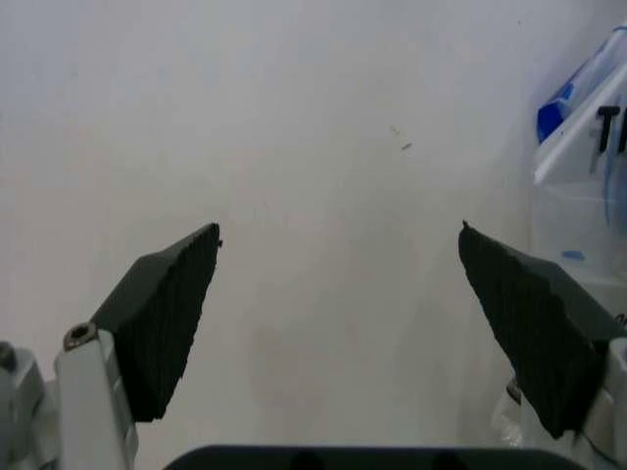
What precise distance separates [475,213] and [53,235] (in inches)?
19.15

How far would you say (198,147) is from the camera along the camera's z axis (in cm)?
34.6

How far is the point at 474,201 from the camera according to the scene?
36.8cm

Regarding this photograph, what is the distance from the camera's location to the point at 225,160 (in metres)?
0.35

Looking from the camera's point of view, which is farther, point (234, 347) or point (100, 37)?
point (234, 347)

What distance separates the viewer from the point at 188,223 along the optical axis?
36.1cm

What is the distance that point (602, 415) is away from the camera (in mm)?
71

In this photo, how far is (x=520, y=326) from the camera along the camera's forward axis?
93mm

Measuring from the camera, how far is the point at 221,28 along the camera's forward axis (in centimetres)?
32.4

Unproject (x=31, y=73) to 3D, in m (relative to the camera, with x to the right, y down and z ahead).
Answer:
(-0.288, -0.124, 0.322)

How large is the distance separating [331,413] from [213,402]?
0.15 metres

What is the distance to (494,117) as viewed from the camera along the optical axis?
0.35 m

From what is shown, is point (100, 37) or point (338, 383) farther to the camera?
point (338, 383)

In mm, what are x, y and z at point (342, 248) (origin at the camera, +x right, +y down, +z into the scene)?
(35, 11, 374)

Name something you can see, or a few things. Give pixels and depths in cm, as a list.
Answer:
- wall (313, 118): 34.5 cm

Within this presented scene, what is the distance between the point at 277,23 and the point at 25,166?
296 mm

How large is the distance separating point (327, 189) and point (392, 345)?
17.0cm
